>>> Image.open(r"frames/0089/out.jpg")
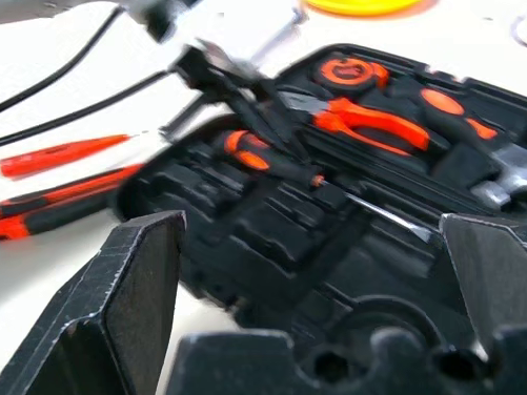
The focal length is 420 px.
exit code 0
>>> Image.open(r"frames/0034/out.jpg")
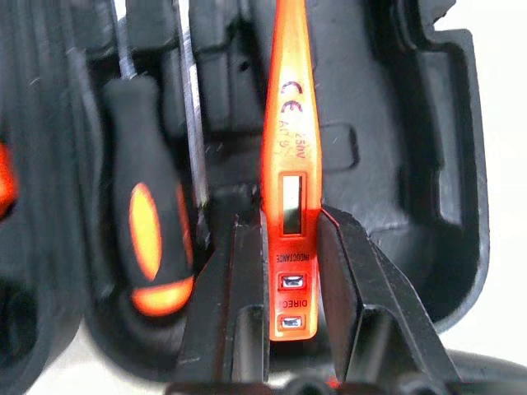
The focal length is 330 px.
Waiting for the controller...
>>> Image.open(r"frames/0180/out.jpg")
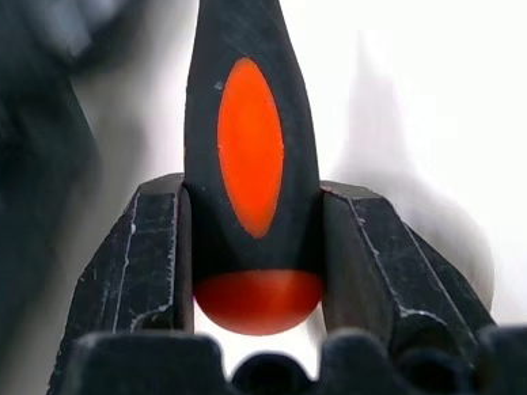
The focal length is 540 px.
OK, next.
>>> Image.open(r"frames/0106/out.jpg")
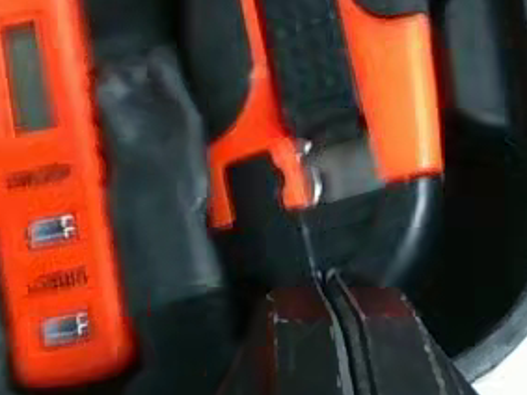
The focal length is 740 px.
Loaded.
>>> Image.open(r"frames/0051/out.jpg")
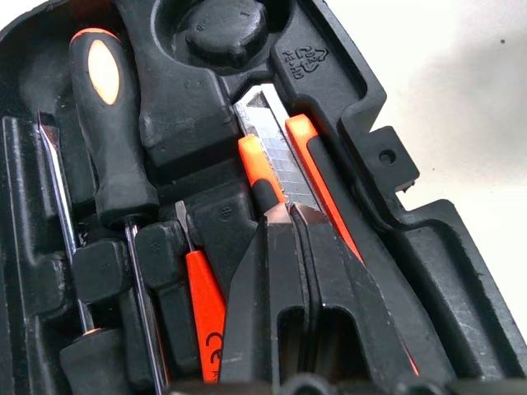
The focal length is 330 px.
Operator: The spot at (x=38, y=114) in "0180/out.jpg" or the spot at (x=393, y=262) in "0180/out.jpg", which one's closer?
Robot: The spot at (x=393, y=262) in "0180/out.jpg"
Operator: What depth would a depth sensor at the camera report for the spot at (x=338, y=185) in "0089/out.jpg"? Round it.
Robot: 28 cm
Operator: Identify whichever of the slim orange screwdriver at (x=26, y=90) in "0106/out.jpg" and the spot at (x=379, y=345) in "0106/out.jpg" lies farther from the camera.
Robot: The slim orange screwdriver at (x=26, y=90) in "0106/out.jpg"
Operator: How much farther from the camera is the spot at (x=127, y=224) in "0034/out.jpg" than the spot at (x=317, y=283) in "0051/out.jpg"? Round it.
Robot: 4 cm
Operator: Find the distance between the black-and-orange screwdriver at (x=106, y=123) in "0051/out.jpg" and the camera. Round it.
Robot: 12 cm
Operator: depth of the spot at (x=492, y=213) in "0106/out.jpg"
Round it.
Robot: 11 cm
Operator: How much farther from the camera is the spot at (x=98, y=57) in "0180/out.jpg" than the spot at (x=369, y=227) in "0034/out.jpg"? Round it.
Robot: 7 cm
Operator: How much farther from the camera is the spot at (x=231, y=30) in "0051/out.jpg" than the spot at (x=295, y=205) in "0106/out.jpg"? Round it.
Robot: 2 cm
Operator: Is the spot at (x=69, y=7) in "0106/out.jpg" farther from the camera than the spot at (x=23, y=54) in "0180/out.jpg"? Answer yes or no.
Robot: No
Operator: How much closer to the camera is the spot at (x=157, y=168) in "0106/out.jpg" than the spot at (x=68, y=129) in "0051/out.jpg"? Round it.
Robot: 2 cm
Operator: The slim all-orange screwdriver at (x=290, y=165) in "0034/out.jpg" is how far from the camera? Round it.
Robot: 9 cm
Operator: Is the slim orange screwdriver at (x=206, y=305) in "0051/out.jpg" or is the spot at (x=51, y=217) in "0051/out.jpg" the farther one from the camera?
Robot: The spot at (x=51, y=217) in "0051/out.jpg"
